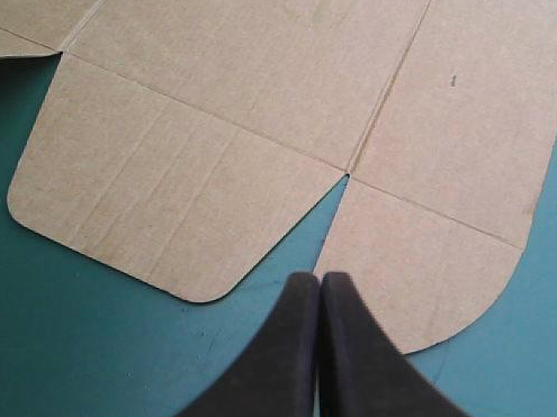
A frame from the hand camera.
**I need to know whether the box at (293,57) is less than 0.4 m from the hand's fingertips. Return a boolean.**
True

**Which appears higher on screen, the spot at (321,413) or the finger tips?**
The finger tips

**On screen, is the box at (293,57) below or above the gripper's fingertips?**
Above

